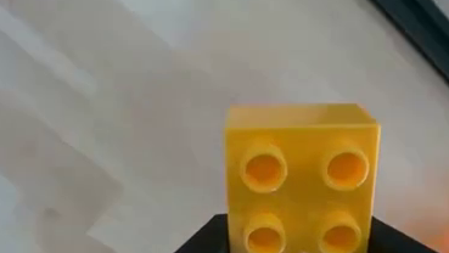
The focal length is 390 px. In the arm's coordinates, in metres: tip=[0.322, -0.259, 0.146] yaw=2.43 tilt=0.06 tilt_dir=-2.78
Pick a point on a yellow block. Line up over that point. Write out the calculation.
Yellow block: pixel (302, 147)
Where the gripper would land: (284, 236)
Error right in the image: about 0.000 m
Error up in the image: about 0.030 m
Image right, in the arm's axes = (cos(yaw), sin(yaw)) = (cos(2.43), sin(2.43)) = (-0.757, 0.653)
Image up, in the arm's axes = (-sin(yaw), cos(yaw)) = (-0.653, -0.757)
Move = error right * image right + error up * image up = 0.000 * (-0.757, 0.653) + 0.030 * (-0.653, -0.757) = (-0.020, -0.023) m
Target = tip + move = (0.322, -0.259) + (-0.020, -0.023) = (0.302, -0.282) m
Distance to move = sqrt((-0.020)^2 + (-0.023)^2) = 0.030 m
Lined up before the move (within 0.02 m)? 0.030 >= 0.02, so no
